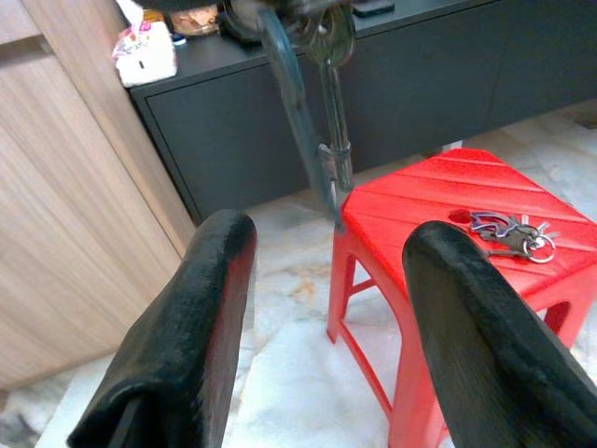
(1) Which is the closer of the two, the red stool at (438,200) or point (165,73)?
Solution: The red stool at (438,200).
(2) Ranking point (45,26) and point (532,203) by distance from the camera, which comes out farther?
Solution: Point (532,203).
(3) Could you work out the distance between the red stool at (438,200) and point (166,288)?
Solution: 52.6cm.
